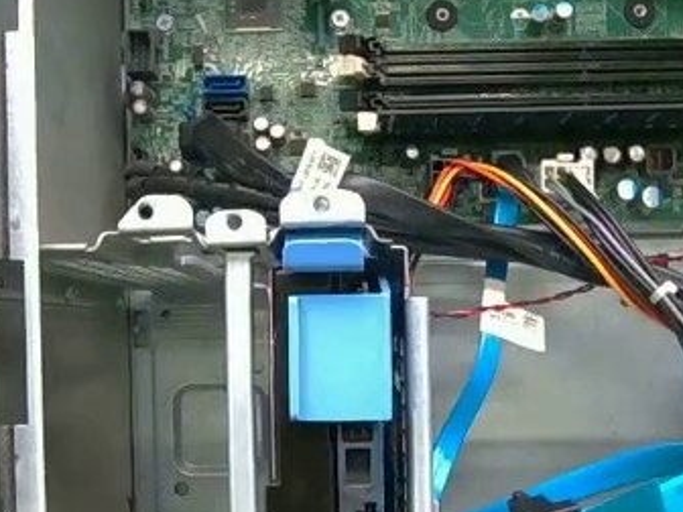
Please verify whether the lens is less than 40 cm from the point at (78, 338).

Yes.

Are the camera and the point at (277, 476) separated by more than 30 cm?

No.

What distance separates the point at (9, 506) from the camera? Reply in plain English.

15.1 cm.

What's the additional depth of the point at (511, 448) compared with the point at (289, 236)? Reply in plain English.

About 15.0 cm.

